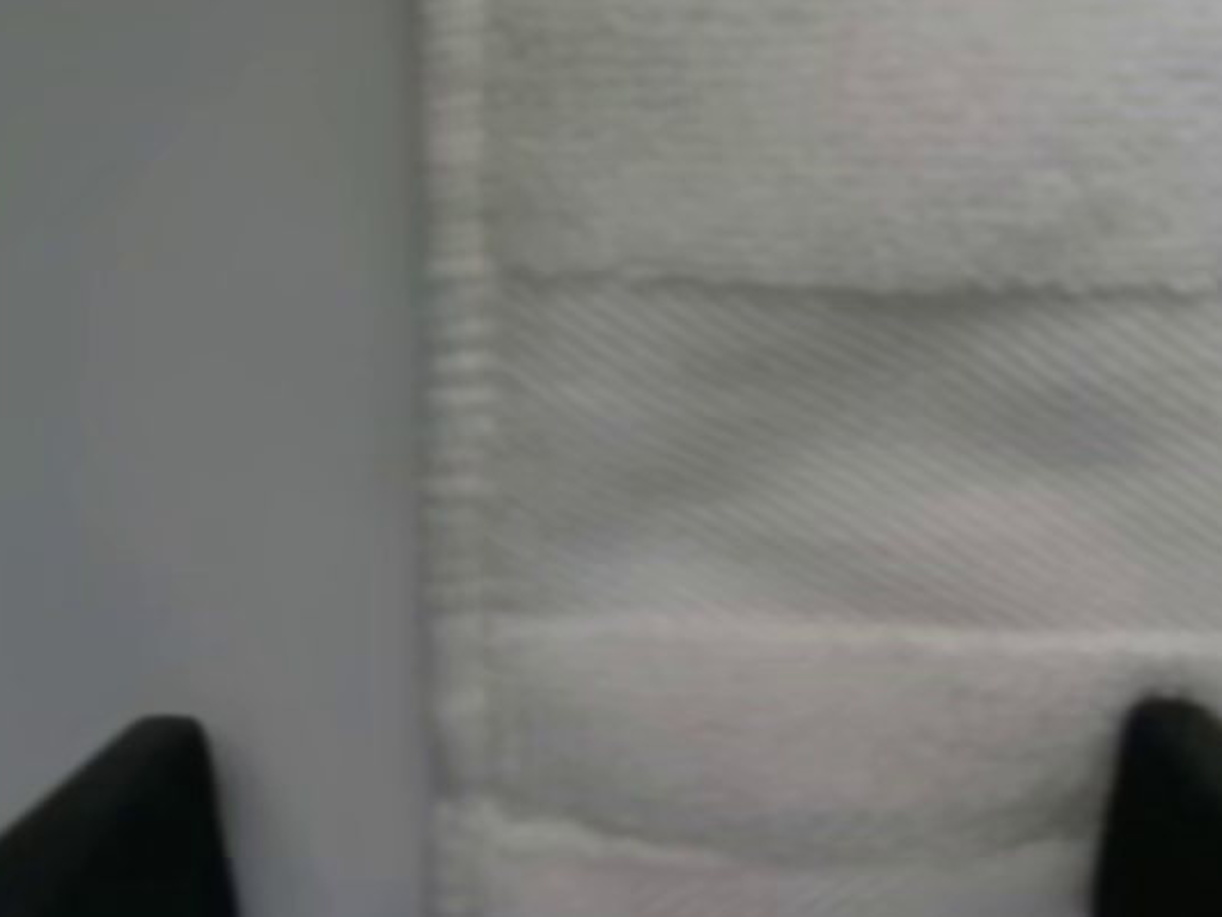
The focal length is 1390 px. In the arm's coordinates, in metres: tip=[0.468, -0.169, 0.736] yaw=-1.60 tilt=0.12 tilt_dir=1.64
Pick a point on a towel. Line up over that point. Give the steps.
Towel: at (897, 253)
Going straight down, the gripper lands at: (664, 731)
Error right in the image ≈ 0.015 m
Error up in the image ≈ 0.045 m
Image right, in the arm's axes = (cos(yaw), sin(yaw)) = (cos(-1.60), sin(-1.60)) = (-0.029, -1.000)
Image up, in the arm's axes = (-sin(yaw), cos(yaw)) = (1.000, -0.029)
Move = error right * image right + error up * image up = 0.015 * (-0.029, -1.000) + 0.045 * (1.000, -0.029) = (0.045, -0.016) m
Target = tip + move = (0.468, -0.169) + (0.045, -0.016) = (0.513, -0.185) m
Distance to move = sqrt(0.045^2 + (-0.016)^2) = 0.048 m
Already lined up (within 0.02 m)? 0.048 >= 0.02, so no
